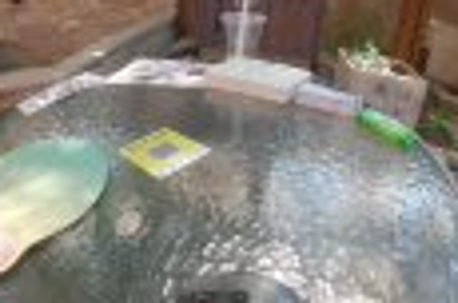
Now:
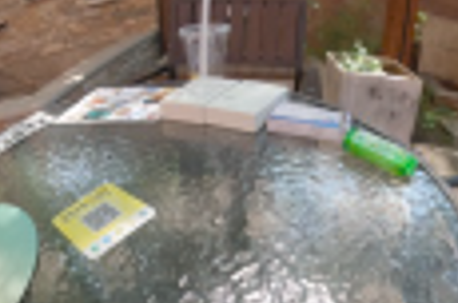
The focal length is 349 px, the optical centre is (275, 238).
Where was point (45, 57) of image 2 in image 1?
[63, 33]
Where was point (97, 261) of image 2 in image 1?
[163, 180]
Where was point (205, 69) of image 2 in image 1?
[240, 51]
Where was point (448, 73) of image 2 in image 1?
[453, 79]
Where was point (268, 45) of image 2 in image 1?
[288, 37]
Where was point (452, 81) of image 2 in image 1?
[456, 87]
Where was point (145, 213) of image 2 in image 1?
[200, 150]
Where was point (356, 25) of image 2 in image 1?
[368, 26]
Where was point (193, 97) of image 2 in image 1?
[233, 71]
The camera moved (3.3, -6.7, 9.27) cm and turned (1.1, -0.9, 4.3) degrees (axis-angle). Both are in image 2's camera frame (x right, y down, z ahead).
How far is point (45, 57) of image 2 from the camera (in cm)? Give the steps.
Same point in image 1: (63, 33)
Lens distortion: too large to triangulate
Depth ~ 269.7 cm
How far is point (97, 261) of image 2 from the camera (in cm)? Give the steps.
Same point in image 1: (163, 180)
Lens distortion: too large to triangulate
Depth ~ 26.9 cm
